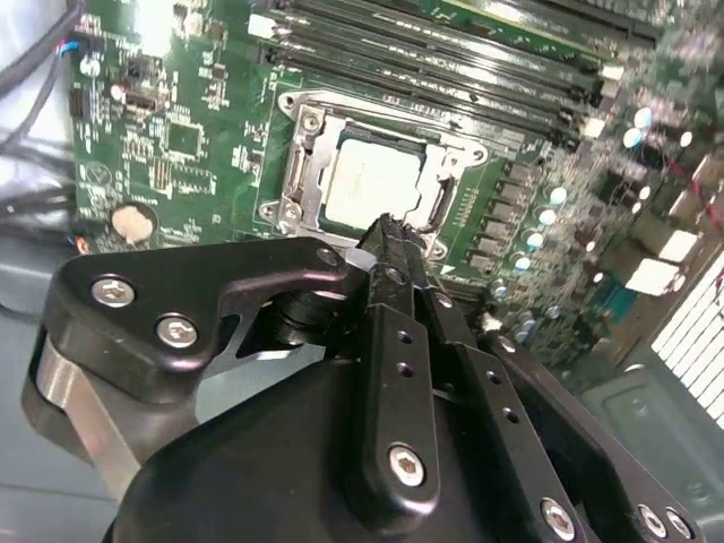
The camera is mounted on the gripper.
The distance from the point at (614, 382) to the cpu cover @ (307, 171) is 19.3 cm.
The cpu cover @ (307, 171) sits 21.6 cm from the camera.
Looking through the camera, the point at (162, 120) is about 20.8 cm away.
Between the point at (505, 157) and the point at (485, 298), the more distant from the lens is the point at (485, 298).
From the camera's viewpoint, the farther of the point at (329, 62) and the point at (263, 265) is the point at (329, 62).
The estimated depth of the point at (204, 203) from the camera is 23.0 cm.
From the lens, the point at (614, 382) is about 23.4 cm away.
